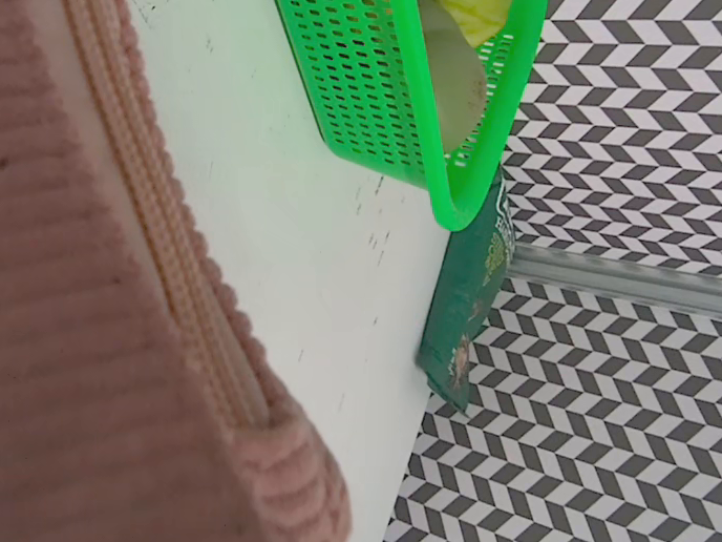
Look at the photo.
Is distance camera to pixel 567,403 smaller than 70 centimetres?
Nope
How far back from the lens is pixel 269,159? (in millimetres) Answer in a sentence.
From the lens, pixel 269,159 is about 434 millimetres away.
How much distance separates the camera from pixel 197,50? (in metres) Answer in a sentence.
The distance from the camera to pixel 197,50 is 0.345 metres.
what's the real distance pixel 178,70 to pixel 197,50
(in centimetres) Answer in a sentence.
In the real scene, pixel 178,70 and pixel 197,50 are separated by 2.1 centimetres, point to point.
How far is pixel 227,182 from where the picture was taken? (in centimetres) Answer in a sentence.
Relative to the camera, pixel 227,182 sits at a depth of 38.9 centimetres.
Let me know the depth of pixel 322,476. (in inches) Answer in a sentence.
The distance between the lens and pixel 322,476 is 3.8 inches.
